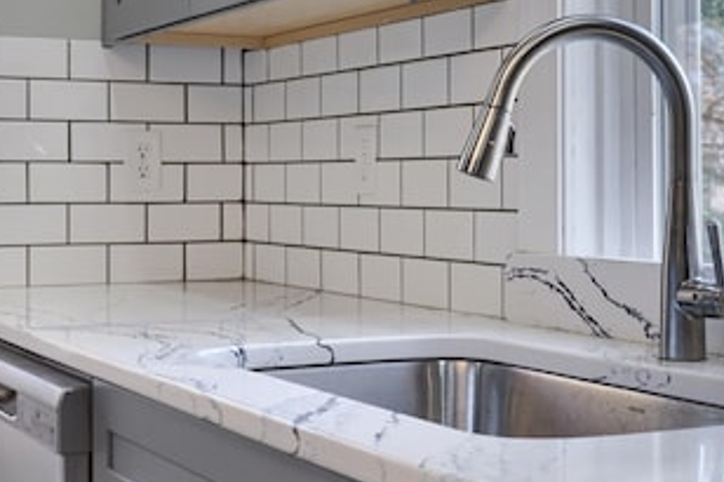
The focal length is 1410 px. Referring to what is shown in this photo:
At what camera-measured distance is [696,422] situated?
149 cm

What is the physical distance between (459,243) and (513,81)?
750 millimetres

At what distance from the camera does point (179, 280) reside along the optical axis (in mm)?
3020

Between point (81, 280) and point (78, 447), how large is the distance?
1121 millimetres

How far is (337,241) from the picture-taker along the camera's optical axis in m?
2.66

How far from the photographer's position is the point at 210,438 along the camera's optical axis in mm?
1461

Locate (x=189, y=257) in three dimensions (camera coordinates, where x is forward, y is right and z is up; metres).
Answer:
(3.04, -0.37, -0.03)

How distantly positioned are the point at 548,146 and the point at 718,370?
0.58 meters

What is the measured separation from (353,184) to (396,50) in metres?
0.29

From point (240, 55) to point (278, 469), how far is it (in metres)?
1.87

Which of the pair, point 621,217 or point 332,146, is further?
point 332,146

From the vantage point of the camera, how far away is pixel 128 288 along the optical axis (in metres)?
2.85

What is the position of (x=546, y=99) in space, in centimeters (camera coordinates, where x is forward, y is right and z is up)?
(203, 27, 20)

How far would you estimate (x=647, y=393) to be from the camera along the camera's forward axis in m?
1.56

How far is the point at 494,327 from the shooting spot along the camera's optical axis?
202 centimetres

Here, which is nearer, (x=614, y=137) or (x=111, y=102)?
(x=614, y=137)

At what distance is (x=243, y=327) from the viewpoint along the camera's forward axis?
202cm

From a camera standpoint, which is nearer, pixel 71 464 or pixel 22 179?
pixel 71 464

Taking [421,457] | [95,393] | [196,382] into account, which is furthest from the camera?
[95,393]

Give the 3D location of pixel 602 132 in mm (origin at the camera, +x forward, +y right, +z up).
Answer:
(2043, 352, 158)

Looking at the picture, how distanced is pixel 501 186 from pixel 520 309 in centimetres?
20

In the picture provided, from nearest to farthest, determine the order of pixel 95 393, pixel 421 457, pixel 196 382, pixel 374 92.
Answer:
pixel 421 457
pixel 196 382
pixel 95 393
pixel 374 92

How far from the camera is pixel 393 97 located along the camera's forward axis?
2441 mm
